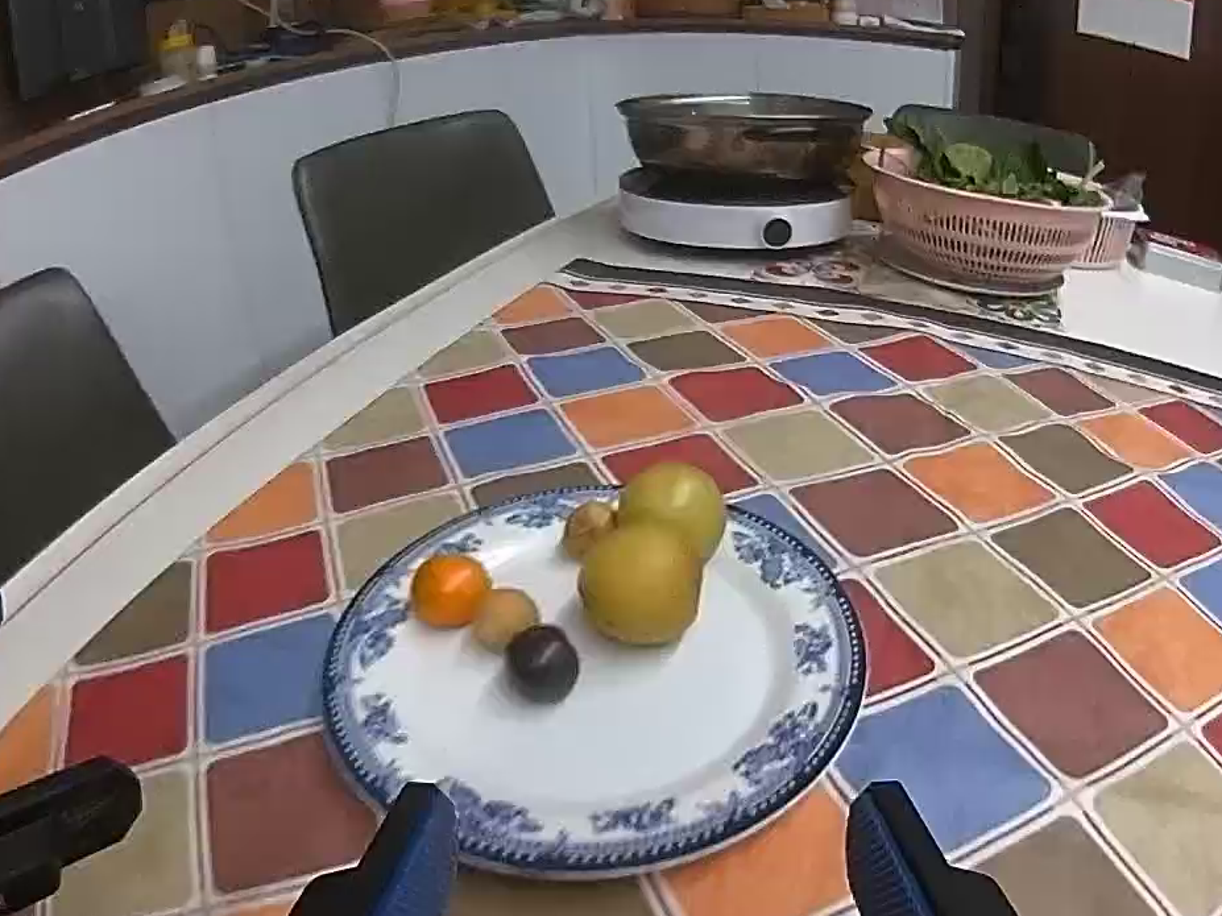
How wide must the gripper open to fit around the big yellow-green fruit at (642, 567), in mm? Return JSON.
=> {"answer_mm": 47}
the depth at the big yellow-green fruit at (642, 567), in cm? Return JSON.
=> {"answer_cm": 31.2}
